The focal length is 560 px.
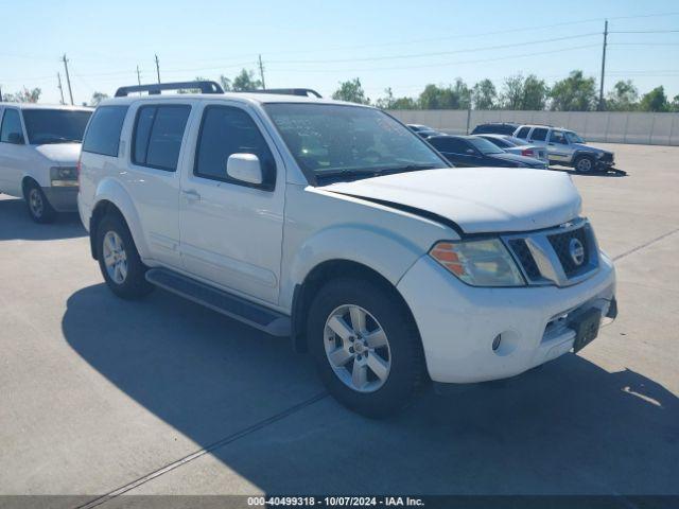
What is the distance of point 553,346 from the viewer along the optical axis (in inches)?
116

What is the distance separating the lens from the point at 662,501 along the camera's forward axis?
2.64 m

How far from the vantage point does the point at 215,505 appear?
8.61 feet

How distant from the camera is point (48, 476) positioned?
2814 millimetres

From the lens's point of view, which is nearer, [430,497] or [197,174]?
[430,497]

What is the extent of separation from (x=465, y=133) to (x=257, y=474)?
178 ft

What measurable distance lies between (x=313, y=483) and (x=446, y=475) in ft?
2.20

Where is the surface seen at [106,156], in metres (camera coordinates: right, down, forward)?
(-2.24, -0.95, 5.38)

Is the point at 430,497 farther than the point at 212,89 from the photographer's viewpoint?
No

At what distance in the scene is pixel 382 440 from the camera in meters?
3.12

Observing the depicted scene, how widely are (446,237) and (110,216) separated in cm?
371

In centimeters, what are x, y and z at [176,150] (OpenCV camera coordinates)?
(-132, -85, 453)

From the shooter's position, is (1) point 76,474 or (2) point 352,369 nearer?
(1) point 76,474

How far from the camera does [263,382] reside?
12.6 ft

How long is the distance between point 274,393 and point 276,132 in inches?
68.5

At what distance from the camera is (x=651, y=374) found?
12.9 ft

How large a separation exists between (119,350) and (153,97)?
2252mm

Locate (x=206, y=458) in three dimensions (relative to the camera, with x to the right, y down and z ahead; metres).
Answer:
(-0.71, 1.09, 2.97)

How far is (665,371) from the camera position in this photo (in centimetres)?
399

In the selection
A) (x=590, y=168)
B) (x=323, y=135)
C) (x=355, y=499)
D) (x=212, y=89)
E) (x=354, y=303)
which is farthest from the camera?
(x=590, y=168)

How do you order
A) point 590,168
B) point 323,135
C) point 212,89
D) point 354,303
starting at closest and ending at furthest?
point 354,303, point 323,135, point 212,89, point 590,168

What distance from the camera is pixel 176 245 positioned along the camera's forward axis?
15.0 feet

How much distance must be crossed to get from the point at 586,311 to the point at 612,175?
62.2ft
